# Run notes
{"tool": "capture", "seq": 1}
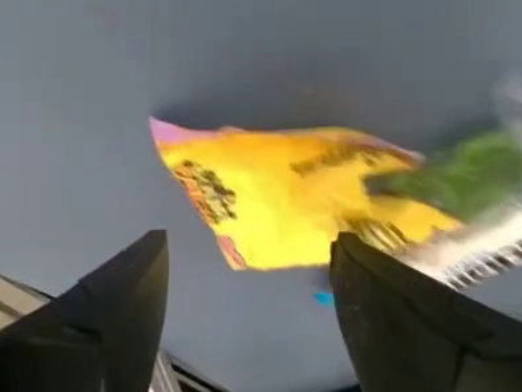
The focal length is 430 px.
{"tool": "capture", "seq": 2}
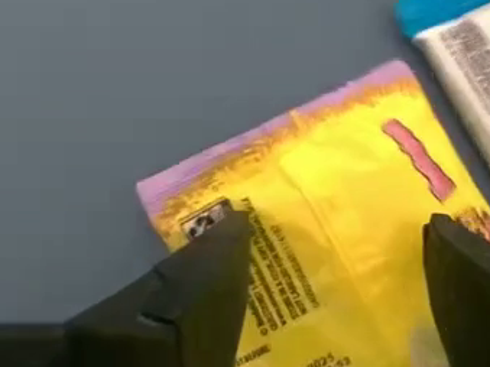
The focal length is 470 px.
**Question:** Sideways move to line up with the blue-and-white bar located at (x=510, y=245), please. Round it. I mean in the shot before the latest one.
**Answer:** 8 centimetres to the right

